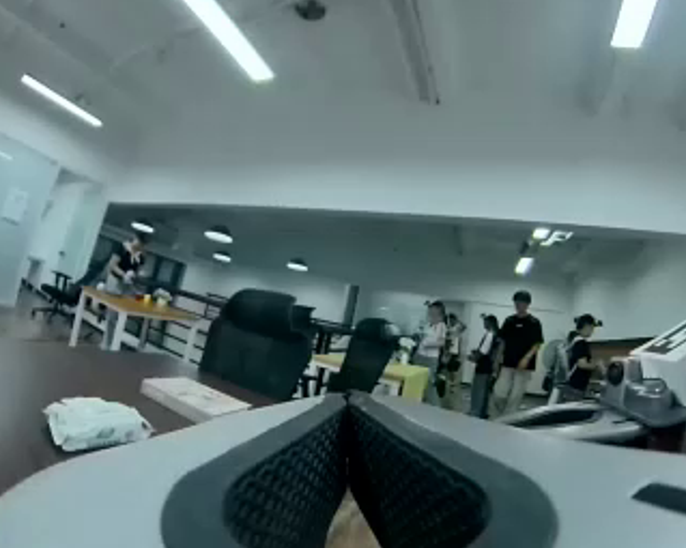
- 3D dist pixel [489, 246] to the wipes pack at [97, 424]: 567.9 centimetres.
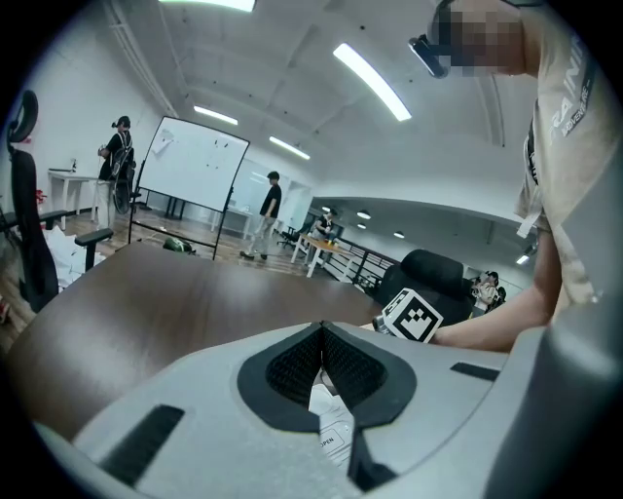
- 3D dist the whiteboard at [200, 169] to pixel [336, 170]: 410.9 centimetres.
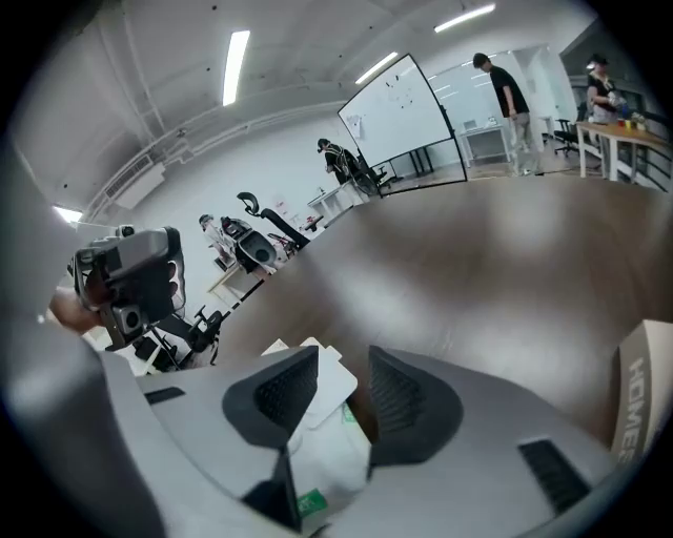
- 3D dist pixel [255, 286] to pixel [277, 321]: 319.3 centimetres.
